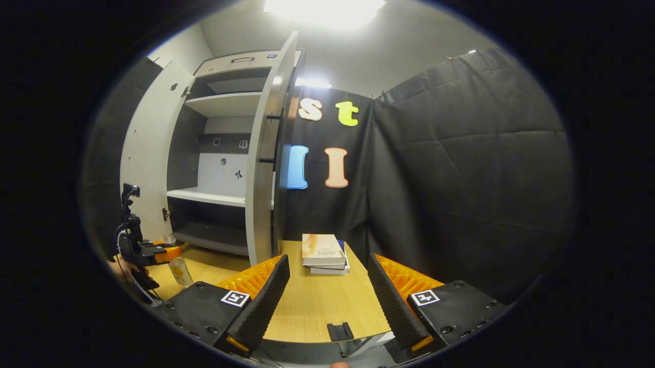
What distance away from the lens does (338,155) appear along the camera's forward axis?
42.63 inches

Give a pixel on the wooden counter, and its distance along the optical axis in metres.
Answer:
[317, 301], 0.417 metres

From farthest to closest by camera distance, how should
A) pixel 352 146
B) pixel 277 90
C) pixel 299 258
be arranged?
pixel 352 146
pixel 299 258
pixel 277 90

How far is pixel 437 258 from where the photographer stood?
0.574 m

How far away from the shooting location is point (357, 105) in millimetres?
1166

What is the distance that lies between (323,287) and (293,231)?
51.9cm

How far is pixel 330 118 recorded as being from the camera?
1079 millimetres

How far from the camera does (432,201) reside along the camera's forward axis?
2.173 ft

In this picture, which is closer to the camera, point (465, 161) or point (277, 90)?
point (277, 90)

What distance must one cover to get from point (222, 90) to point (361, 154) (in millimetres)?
1047

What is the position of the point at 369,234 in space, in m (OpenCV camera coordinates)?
(0.292, 0.375, 1.072)

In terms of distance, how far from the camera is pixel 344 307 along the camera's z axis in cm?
38.9

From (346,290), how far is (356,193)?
76.8 centimetres

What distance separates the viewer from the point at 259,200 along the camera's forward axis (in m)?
0.312

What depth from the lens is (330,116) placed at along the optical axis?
108.0 cm

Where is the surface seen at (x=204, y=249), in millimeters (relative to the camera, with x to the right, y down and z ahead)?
(-641, 367, 612)

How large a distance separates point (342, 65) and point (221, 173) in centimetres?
203.5

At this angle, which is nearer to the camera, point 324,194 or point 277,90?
point 277,90
